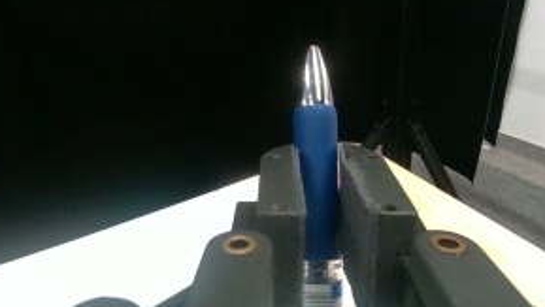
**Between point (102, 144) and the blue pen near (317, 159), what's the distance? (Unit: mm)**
Approx. 871 millimeters.

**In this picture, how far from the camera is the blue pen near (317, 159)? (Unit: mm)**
Approx. 95 millimeters.

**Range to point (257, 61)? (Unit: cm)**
Approx. 100.7 centimeters.

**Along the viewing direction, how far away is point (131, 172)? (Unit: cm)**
Approx. 93.8 centimeters.

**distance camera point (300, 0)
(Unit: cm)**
Approx. 101.5 centimeters.

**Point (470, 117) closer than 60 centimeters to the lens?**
No.

